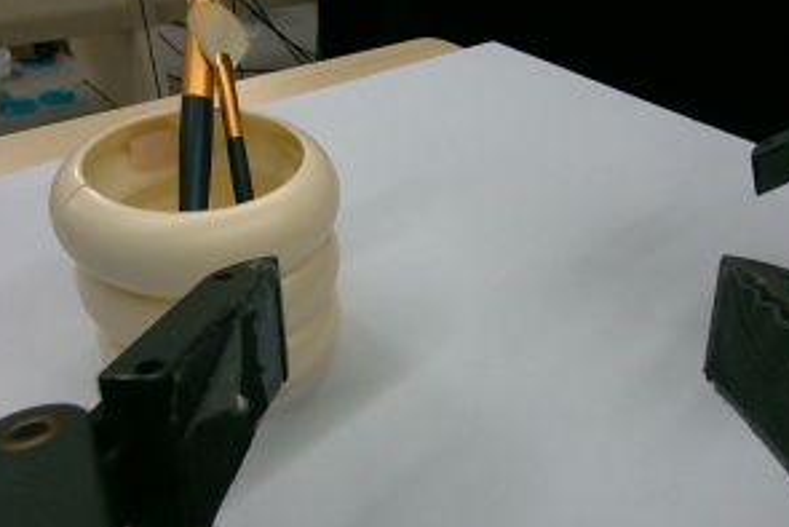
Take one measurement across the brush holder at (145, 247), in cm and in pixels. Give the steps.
True size ~ 9.4 cm
Edges: (70, 254), (338, 254)
Size in the image = 338 - 70 = 268 px
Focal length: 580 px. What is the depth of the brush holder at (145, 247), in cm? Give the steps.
Depth = focal length * true size / size in the image = 580 * 9.4 / 268 = 20.3 cm
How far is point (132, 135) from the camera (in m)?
0.241
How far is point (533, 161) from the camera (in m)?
0.452
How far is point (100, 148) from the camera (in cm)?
22.3
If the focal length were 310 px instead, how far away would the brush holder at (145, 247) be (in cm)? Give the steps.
Depth = focal length * true size / size in the image = 310 * 9.4 / 268 = 10.9 cm
